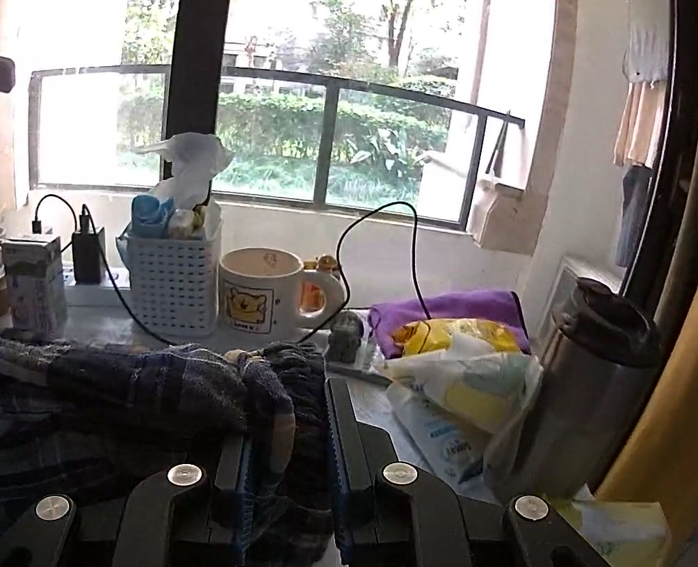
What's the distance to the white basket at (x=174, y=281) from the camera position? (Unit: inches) Approximately 16.5 inches.
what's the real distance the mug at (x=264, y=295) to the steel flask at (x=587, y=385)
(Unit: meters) It's about 0.321 meters.
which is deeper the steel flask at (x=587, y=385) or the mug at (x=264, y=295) The mug, I'd say.
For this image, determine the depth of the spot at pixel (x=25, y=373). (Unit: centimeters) Roughly 8.9 centimeters.
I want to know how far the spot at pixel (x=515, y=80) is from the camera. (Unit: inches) 74.9 inches.
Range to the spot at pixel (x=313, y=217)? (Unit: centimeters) Estimated at 206.0 centimeters.
